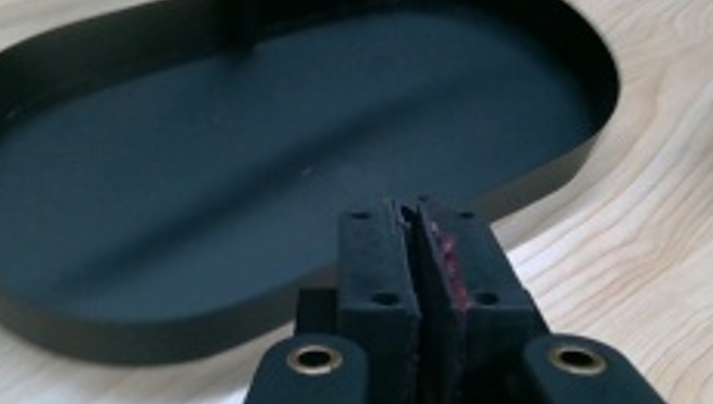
Prompt: Camera distance of the surface at (125,171) in millimeters?
Response: 265 millimetres

Prompt: depth from camera for the tray at (149,177)
Measure in millimeters.
Response: 265 millimetres

Prompt: Depth estimate for the surface at (171,337), please. Measure in millimeters.
Response: 203 millimetres

Prompt: For my depth test, please say which of the surface at (439,334) and the surface at (245,232) is the farther object.
Response: the surface at (245,232)

Prompt: Answer this for the image: the surface at (279,134) closer to the camera than the surface at (125,390)?
Response: no

Prompt: Tell me if the surface at (7,174) is beyond 490 millimetres from the camera.
Response: no

